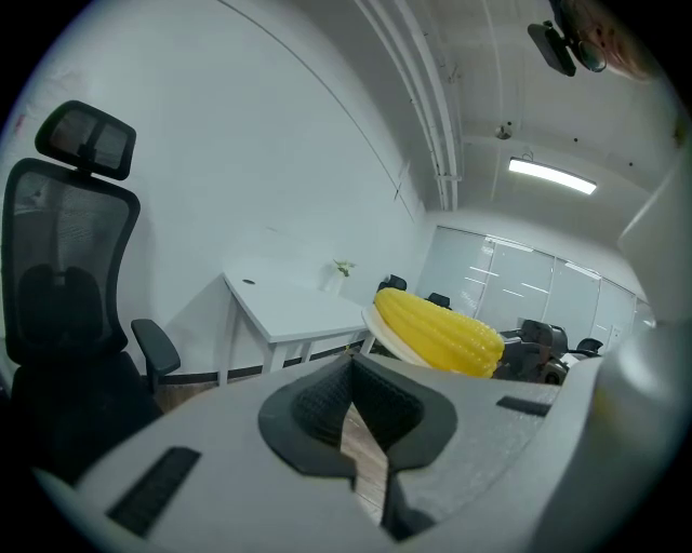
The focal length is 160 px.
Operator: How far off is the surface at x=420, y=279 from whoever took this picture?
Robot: 316cm.
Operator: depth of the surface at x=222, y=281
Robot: 80cm.
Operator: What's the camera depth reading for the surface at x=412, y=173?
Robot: 224cm.
